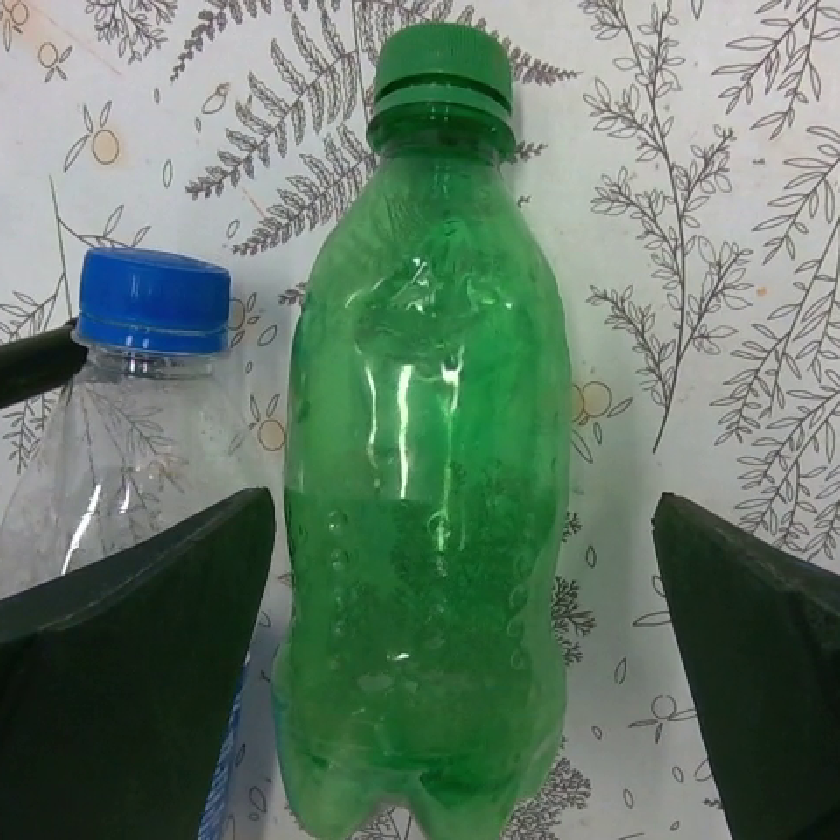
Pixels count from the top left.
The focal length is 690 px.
**To narrow the gripper's gap from the blue cap near <153, 301>, is a move to the left or to the right needed?**
left

**In the photo, is the green cap near <433, 62> further right or further left than the blue cap near <153, 301>?**
right

**For the blue cap near <153, 301>, the stationary target, which direction must the bottle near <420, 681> be moved horizontally in the image?**
left

**Which way, up or down in the image, would the green cap near <433, 62> have to slide to end up at the bottle?**
down

**To reach the blue cap near <153, 301> in this image, which way should the bottle go vertically?**
up

